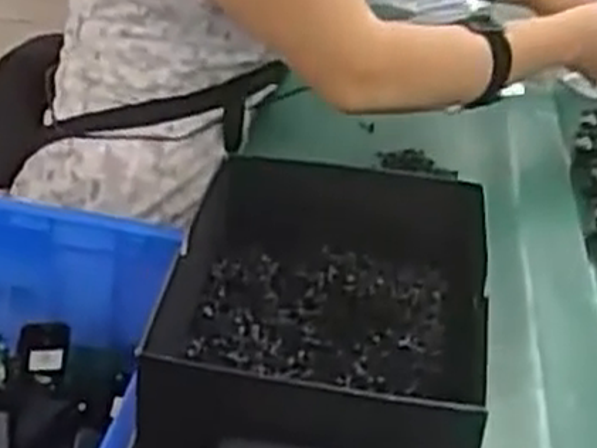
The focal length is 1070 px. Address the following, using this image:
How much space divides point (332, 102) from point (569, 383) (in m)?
0.38

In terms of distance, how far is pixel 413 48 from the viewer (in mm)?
943

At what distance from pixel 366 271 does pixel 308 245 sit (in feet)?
0.16

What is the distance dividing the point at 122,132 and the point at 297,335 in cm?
40.7

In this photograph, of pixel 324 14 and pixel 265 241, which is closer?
pixel 265 241

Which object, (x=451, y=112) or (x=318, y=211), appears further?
(x=451, y=112)

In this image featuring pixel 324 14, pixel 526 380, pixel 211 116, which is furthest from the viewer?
pixel 211 116

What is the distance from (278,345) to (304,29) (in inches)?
14.09

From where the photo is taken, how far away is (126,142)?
101.1 cm

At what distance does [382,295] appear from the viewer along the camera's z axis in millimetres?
726

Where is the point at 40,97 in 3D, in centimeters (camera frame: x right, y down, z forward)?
(-27.6, -13.6, 113.6)

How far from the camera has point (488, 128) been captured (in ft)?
3.39

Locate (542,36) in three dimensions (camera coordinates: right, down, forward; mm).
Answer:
(214, -165, 942)

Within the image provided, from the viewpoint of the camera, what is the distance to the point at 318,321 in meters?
0.72

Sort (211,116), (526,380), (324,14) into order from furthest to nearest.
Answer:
(211,116), (324,14), (526,380)

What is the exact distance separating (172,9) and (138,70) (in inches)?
2.82

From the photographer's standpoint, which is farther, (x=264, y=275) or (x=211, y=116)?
(x=211, y=116)

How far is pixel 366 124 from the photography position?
1000mm

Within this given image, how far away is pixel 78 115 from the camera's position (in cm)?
105.2

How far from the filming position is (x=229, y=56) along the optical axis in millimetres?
1014

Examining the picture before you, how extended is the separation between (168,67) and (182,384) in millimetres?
483

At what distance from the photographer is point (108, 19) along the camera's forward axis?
3.322 feet

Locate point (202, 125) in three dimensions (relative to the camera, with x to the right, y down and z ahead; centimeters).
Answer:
(-9.3, -9.5, 102.4)
